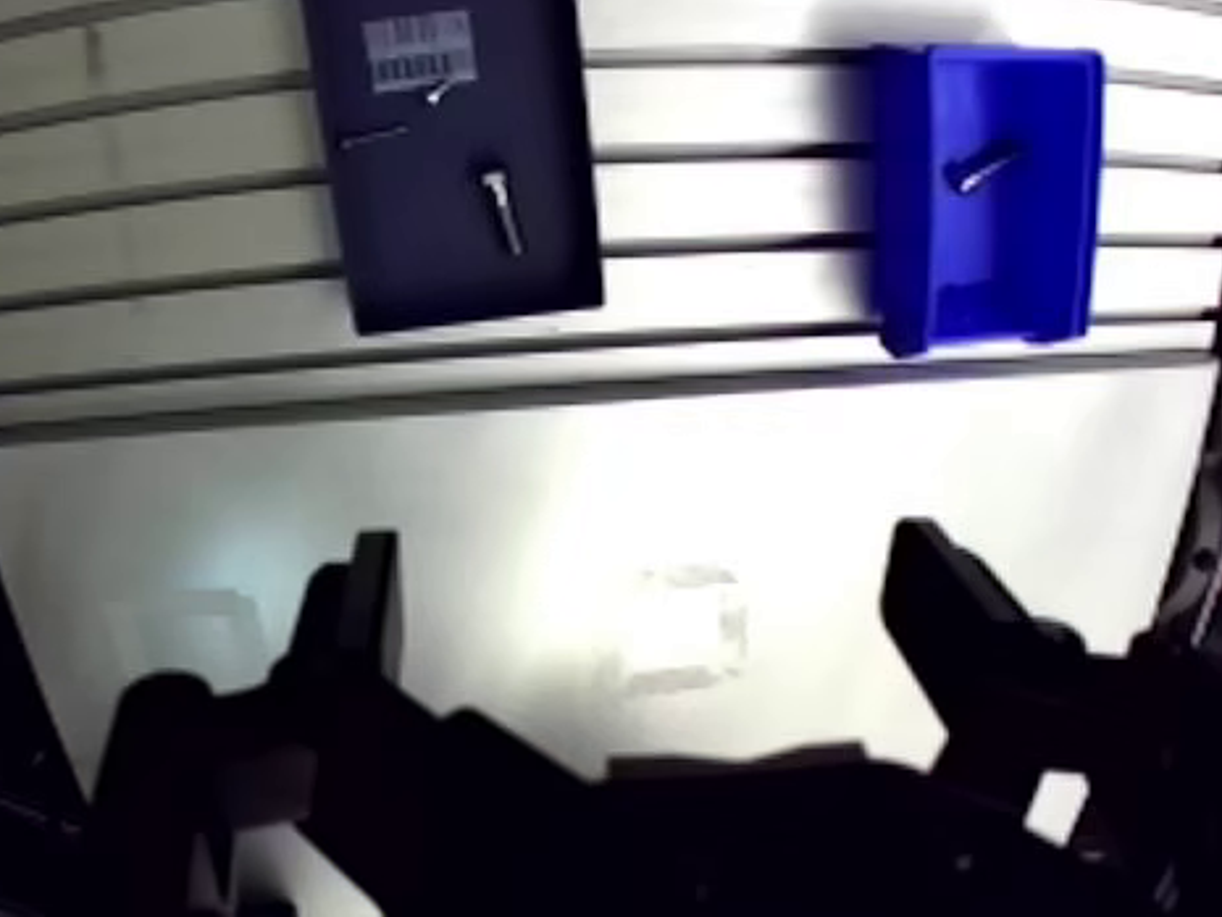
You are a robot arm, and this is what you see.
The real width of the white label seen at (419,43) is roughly 0.049 m.
